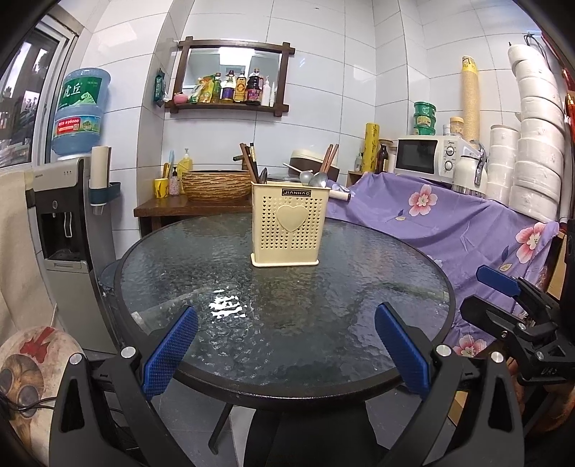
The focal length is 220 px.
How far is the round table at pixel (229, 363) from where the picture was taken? Roughly 20.0 centimeters.
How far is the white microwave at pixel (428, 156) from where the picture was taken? Roughly 90.7 centimeters.
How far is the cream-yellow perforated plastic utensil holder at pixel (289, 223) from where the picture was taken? Roughly 39.7 centimeters.
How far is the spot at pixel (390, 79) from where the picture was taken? Roughly 114.2 centimeters.
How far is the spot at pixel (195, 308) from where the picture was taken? Roughly 27.8 centimeters.
